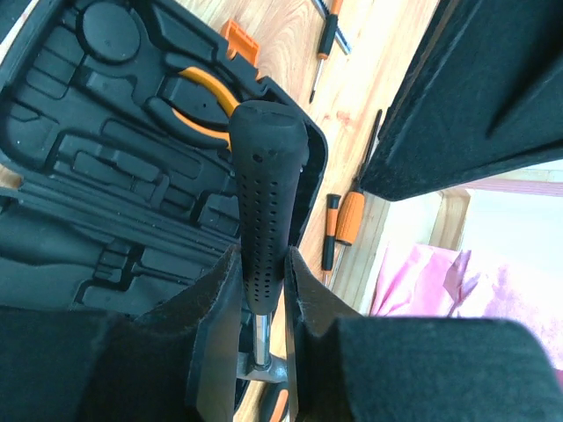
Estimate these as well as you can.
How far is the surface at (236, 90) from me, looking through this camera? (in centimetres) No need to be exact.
Its depth is about 28 cm.

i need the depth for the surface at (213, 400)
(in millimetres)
70 mm.

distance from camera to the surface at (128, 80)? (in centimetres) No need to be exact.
Depth: 23 cm.

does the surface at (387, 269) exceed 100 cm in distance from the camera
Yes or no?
no

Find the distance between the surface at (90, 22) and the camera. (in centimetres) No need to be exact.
Close to 21 cm.

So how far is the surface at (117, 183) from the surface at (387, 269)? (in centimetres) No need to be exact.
I'd say 38 cm.

